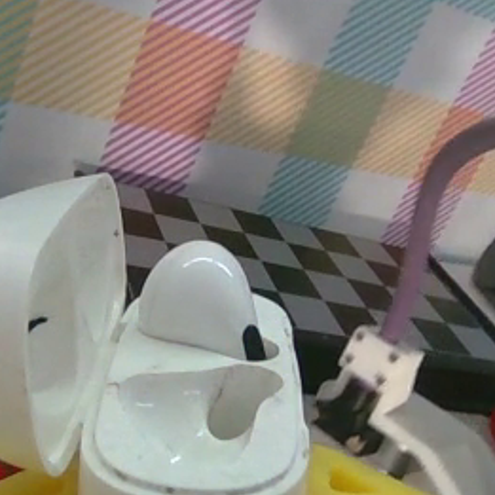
[request] How wide do my fingers need to spread to hold the seated earbud? Give it in centimetres.
[reply] 1.2 cm.
[request] Tell me how far it is between the charging case @ x=196, y=480 and the seated earbud @ x=200, y=300.
a) 5.4 cm
b) 1.2 cm
c) 0.6 cm
d) 2.6 cm
[reply] d) 2.6 cm
